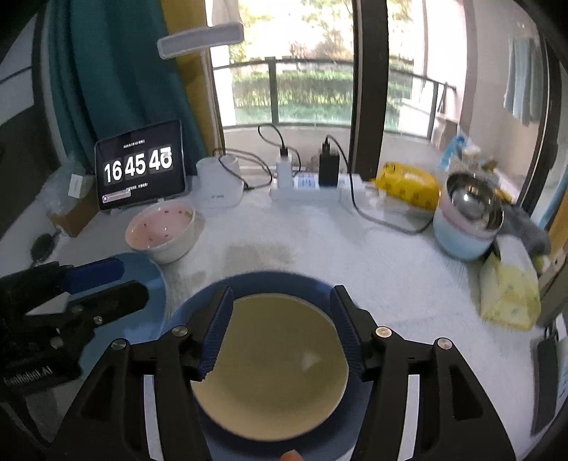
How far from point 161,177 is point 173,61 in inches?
10.04

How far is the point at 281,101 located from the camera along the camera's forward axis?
1640 mm

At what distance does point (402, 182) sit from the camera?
35.3 centimetres

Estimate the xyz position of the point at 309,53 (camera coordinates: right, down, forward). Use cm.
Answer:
(21.8, -137.7, 126.4)

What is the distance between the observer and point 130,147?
38.9 centimetres

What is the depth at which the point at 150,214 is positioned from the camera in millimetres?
326

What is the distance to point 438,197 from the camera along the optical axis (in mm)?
329

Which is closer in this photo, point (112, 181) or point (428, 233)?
point (428, 233)

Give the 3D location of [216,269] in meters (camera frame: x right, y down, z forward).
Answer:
(-0.091, 0.053, 0.296)

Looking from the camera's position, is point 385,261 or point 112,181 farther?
point 112,181

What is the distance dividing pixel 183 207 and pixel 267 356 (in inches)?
10.52

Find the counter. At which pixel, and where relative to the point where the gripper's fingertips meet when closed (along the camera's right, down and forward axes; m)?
[391,277], offset (0.149, 0.026, 0.138)

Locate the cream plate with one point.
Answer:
[273, 369]

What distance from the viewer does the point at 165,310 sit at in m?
0.194

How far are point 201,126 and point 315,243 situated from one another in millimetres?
343

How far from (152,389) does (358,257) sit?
12.55 inches

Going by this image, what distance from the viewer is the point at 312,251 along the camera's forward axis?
316mm

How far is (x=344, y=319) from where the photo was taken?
0.298ft

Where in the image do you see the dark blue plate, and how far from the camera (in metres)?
(284, 284), 0.181 metres

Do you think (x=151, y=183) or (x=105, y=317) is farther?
(x=151, y=183)
